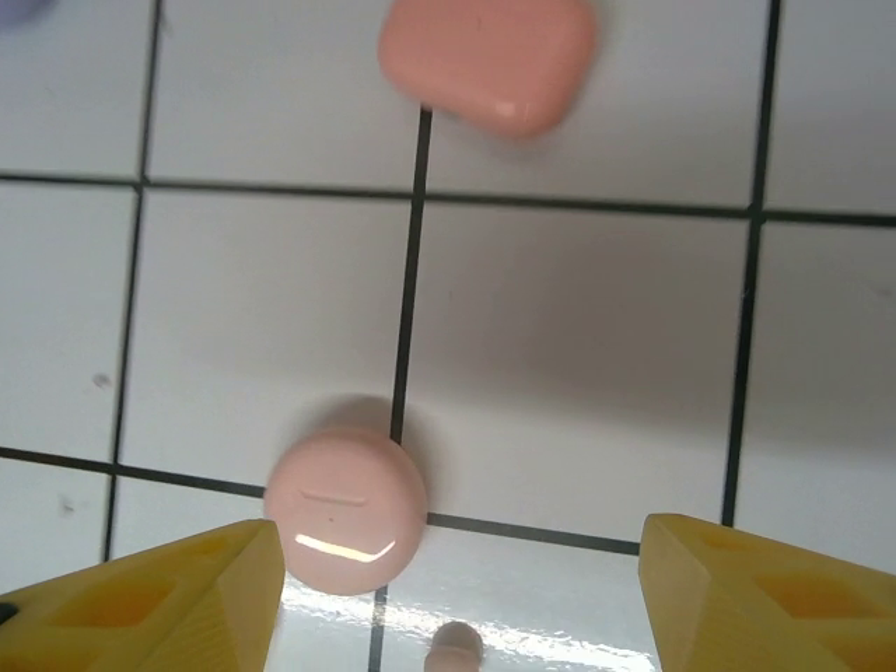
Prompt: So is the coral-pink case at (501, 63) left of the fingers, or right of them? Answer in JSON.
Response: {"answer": "right"}

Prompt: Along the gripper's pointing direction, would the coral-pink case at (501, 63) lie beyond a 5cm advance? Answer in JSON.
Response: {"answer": true}

